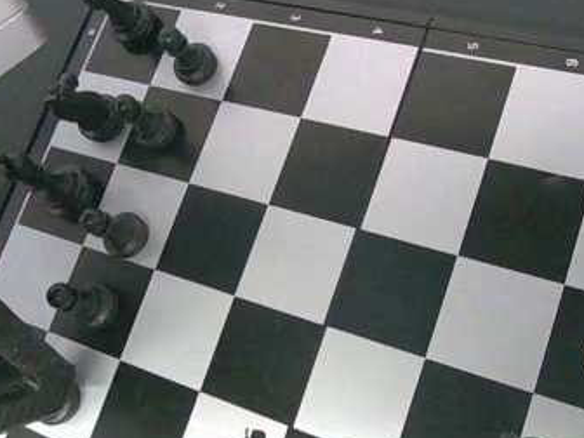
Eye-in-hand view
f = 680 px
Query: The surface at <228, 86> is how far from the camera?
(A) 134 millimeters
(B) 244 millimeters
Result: B
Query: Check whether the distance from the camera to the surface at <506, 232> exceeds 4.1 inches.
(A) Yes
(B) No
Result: A
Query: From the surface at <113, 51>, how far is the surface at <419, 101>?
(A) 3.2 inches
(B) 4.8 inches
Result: B
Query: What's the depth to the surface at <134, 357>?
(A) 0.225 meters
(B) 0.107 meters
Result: A
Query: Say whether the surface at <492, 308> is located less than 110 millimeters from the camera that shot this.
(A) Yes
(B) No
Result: B
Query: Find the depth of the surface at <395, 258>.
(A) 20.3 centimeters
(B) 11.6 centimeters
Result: A
